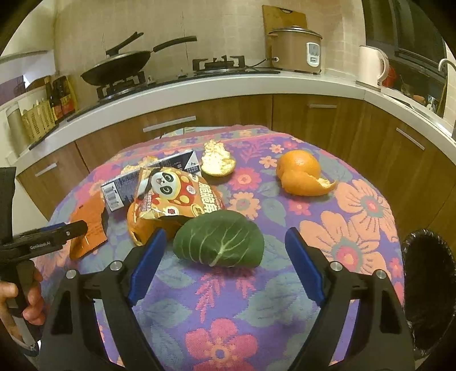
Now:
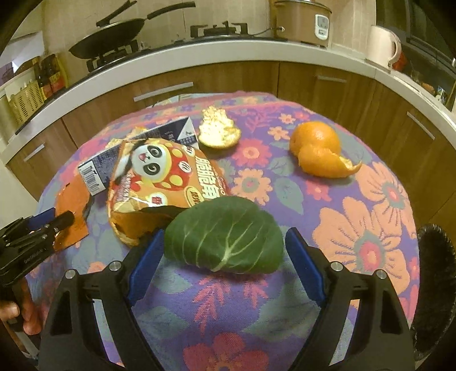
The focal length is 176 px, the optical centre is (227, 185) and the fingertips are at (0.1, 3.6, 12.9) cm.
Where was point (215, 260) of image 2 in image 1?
[213, 255]
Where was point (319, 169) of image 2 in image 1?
[299, 189]
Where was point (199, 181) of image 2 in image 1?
[202, 201]
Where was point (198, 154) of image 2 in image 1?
[201, 180]
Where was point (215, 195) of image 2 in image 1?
[213, 210]
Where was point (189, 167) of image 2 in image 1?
[194, 190]
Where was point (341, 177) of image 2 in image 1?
[319, 195]
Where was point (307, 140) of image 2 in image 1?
[289, 167]
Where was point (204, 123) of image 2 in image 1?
[206, 155]
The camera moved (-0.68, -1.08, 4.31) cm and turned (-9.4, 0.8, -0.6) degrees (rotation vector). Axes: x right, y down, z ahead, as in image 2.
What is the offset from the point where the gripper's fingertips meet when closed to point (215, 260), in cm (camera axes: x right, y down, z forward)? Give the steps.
In image 1: (213, 255)
Lens distortion: small
Without the rotation = (213, 255) rotated by (9.4, -0.8, 0.6) degrees = (211, 223)
Disparity in y = 223 - 260 = -37 px
Pixels from centre = 223 - 185 = 38 px
Depth = (focal length · move down - pixels from centre · move ahead) / disparity = (176 · (-1.08) - 38 · 4.31) / (-37) = (-190.08 - 163.78) / (-37) = -353.86 / (-37) = 9.6 cm
Right of the camera ≈ -0.7 cm
Down from the camera ≈ 4.4 cm
From the fingertips = (right, down, depth) - fingertips = (-0.7, 4.4, 9.6) - (0.1, 3.6, 12.9) = (-0.8, 0.8, -3.3) cm
Between the fingers? maybe
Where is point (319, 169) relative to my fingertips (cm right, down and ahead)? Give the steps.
In image 1: (299, 189)
Lens distortion: too large to triangulate
Depth by eye ≈ 15.5 cm
Right of the camera ≈ 9.0 cm
Down from the camera ≈ -1.6 cm
From the fingertips = (right, down, depth) - fingertips = (9.0, -1.6, 15.5) - (0.1, 3.6, 12.9) = (8.9, -5.2, 2.6) cm
Between the fingers? no
